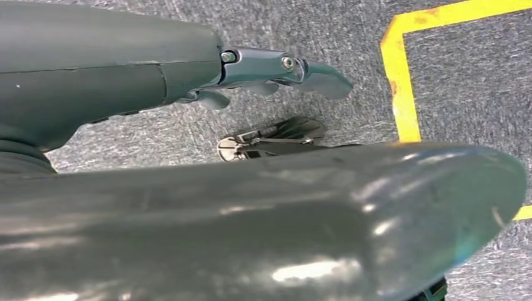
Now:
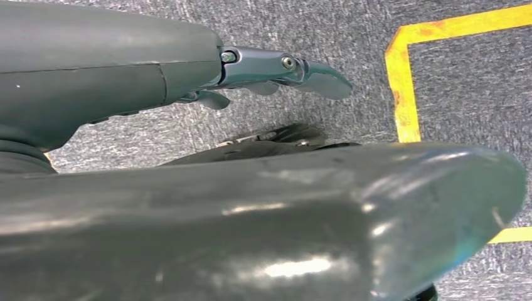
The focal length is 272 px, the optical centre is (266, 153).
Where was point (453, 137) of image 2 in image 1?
[450, 124]
